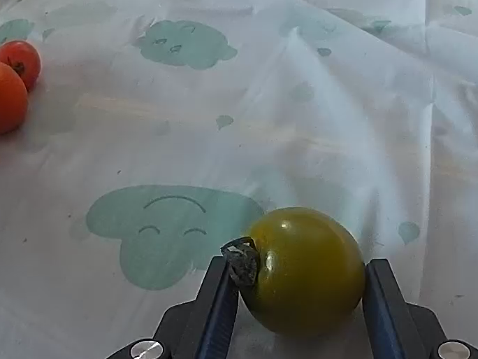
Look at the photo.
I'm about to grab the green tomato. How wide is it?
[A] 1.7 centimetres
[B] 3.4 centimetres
B

